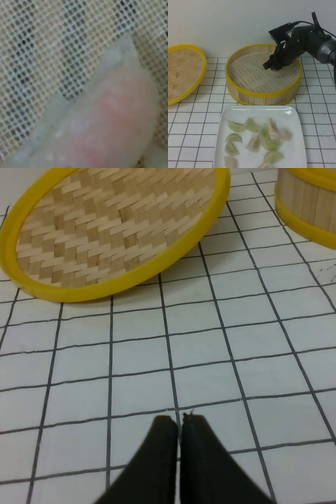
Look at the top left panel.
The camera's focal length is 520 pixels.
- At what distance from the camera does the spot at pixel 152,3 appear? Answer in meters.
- 0.142 m, roughly.
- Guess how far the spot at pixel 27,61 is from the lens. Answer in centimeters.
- That's 14.3 cm.
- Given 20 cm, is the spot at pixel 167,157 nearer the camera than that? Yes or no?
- yes
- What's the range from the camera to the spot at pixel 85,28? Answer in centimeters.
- The camera is 14.3 cm from the spot at pixel 85,28.
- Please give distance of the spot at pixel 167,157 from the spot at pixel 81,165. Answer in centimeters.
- Around 2.2 cm.
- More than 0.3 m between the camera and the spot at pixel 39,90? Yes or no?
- no
